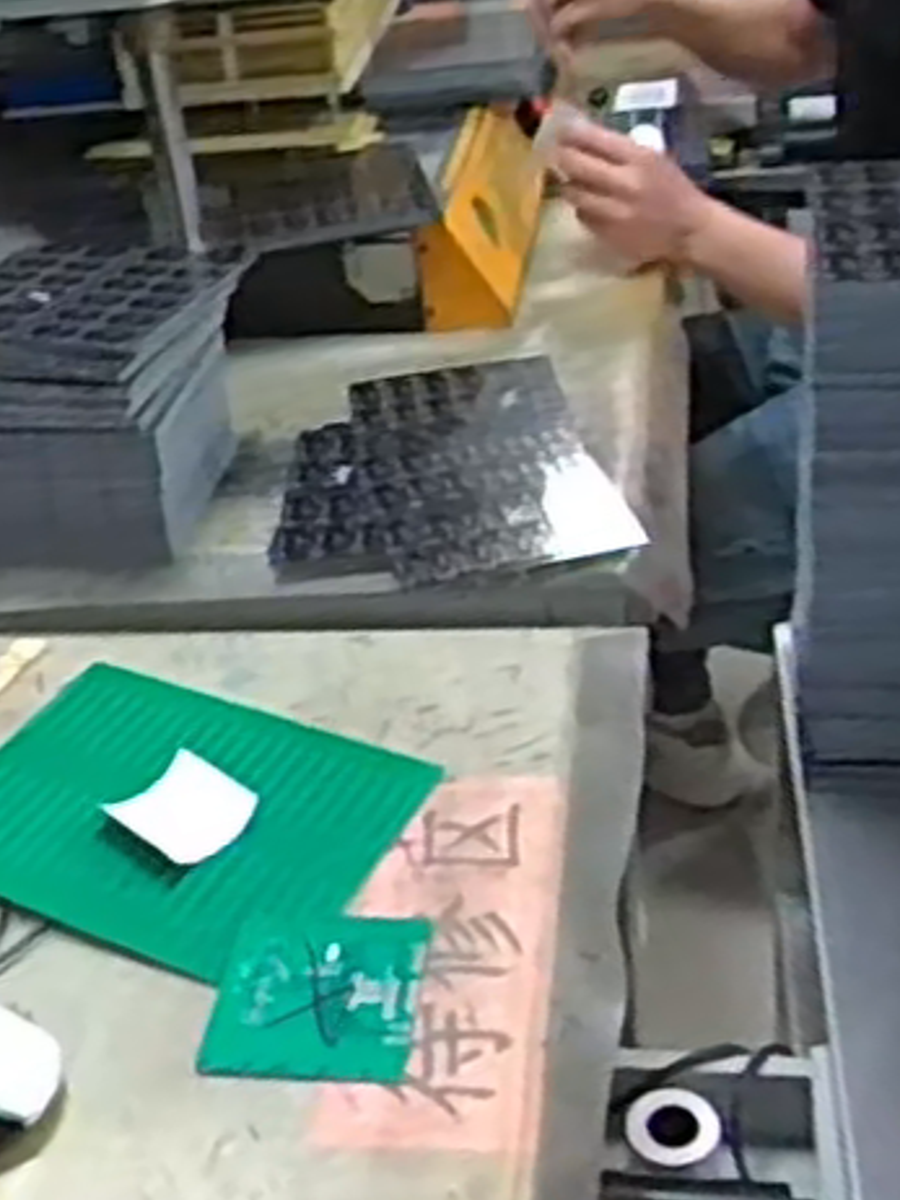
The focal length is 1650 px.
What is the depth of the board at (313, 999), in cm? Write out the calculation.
Endpoints: (211, 1007), (417, 1005)
True size ≈ 8.4 cm
Size in pixels = √((417 − 211)² + (1007 − 1005)²) = 206 px
Distance = focal length × true size / size in pixels = 1650 × 8.4 / 206 = 67.3 cm
